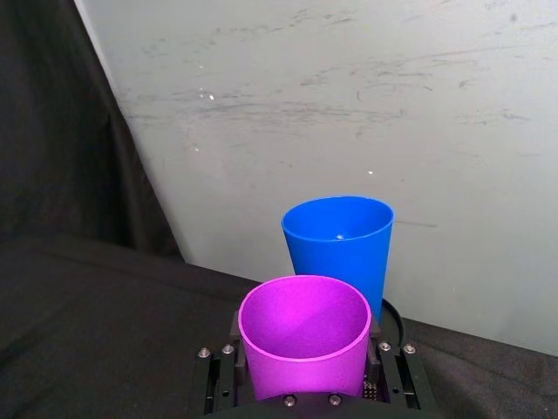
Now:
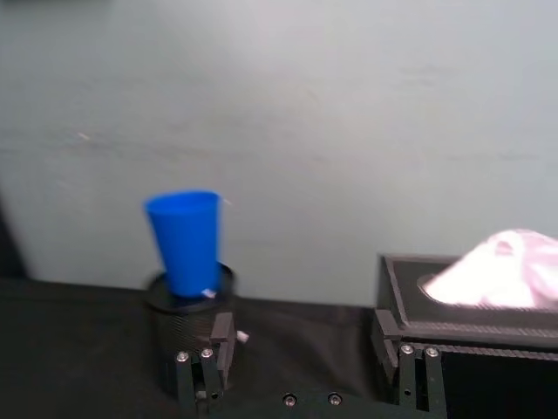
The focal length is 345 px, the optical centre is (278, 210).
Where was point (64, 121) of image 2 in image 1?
[194, 83]
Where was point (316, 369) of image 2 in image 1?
out of view
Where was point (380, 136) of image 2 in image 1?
out of view
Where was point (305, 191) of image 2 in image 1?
[481, 162]
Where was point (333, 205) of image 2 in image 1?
[524, 182]
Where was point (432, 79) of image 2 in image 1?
out of view
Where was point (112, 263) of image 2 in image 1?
[243, 228]
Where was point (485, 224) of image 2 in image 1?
out of view
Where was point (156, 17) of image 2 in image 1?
out of view
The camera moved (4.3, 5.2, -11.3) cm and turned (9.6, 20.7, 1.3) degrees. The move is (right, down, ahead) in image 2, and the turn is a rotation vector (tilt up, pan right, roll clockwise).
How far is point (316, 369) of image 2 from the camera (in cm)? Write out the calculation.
Match in image 1: out of view, so can't triangulate
Estimated depth ≈ 33.8 cm
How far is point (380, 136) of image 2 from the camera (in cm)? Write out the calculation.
Match in image 1: out of view, so can't triangulate
Estimated depth ≈ 61.1 cm
